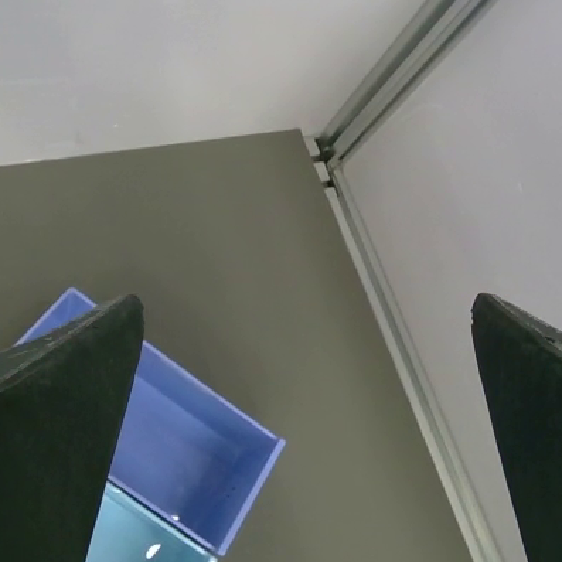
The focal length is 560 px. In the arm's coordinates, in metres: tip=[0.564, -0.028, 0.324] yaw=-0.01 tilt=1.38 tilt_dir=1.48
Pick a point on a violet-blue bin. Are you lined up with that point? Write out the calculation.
Violet-blue bin: pixel (193, 459)
Going straight down, the gripper lands at: (149, 442)
Error right in the image ≈ 0.032 m
Error up in the image ≈ -0.010 m
Image right, in the arm's axes = (cos(yaw), sin(yaw)) = (cos(-0.01), sin(-0.01)) = (1.000, -0.010)
Image up, in the arm's axes = (-sin(yaw), cos(yaw)) = (0.010, 1.000)
Move = error right × image right + error up × image up = 0.032 × (1.000, -0.010) + (-0.010) × (0.010, 1.000) = (0.032, -0.010) m
New position = tip + move = (0.564, -0.028) + (0.032, -0.010) = (0.596, -0.038) m
Distance to move = √(0.032² + (-0.010)²) = 0.034 m
Lined up (within 0.02 m)? 0.034 ≥ 0.02, so no
